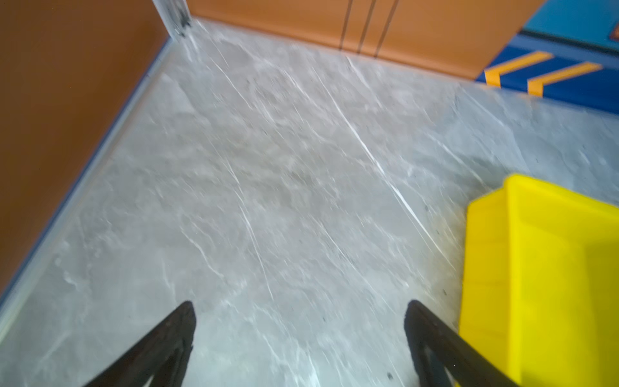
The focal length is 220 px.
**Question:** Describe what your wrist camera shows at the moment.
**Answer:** You are looking down at a grey marble-patterned surface with thin white veins, bordered by orange-brown panels on the left and along the top. A yellow container stands at the right, and a blue area with orange-yellow stripes is in the top right corner. Two dark gripper fingers show at the bottom edge, and the surface between them is clear.

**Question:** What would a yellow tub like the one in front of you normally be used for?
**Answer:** Holding or sorting small items

**Question:** How far from the camera would you say the bin at (536, 268) is? In mm, please. Just the number.
**Answer:** 285

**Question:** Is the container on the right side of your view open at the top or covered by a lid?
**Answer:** It is open at the top, with no lid on it.

**Question:** how far away is the orange wall at (67, 100) from the camera in this shot
In mm, please. Just the number.
**Answer:** 307

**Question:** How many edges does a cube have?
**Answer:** Twelve

